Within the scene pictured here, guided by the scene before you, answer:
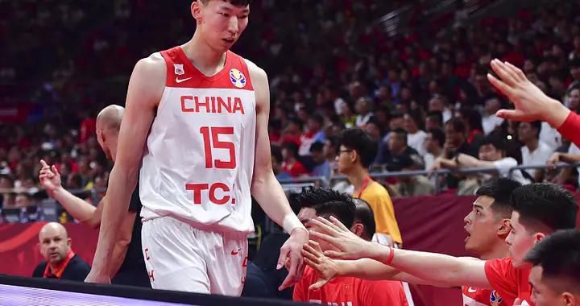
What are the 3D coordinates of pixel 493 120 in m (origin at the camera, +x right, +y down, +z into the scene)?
(2.53, -0.41, 11.21)

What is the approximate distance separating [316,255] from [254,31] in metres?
18.3

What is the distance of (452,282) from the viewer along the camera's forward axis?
4.13 metres

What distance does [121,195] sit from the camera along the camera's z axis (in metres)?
3.79

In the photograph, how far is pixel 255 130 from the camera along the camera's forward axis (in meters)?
3.98

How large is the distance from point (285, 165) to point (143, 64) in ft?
26.8

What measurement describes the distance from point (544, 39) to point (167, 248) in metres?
11.3

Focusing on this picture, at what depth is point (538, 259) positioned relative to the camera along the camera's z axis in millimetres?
3178

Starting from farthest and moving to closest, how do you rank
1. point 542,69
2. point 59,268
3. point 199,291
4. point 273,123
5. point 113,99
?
1. point 113,99
2. point 273,123
3. point 542,69
4. point 59,268
5. point 199,291

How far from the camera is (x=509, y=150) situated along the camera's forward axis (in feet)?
30.1

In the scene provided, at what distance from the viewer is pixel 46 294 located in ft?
9.83

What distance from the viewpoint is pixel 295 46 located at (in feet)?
67.6

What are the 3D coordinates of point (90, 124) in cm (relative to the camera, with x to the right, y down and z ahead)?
(-409, -59, 1848)

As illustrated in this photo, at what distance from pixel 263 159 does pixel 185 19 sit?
1972 centimetres

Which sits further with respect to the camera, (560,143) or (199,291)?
(560,143)

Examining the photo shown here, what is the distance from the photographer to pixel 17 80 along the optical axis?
934 inches

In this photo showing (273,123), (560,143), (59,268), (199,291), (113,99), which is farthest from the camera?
(113,99)

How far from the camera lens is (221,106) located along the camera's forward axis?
378cm

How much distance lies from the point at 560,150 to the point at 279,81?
36.9ft

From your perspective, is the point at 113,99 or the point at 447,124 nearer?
the point at 447,124

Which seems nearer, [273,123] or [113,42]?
[273,123]

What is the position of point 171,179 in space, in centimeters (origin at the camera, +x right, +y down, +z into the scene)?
(-48, 11, 368)

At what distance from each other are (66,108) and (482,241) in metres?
18.6
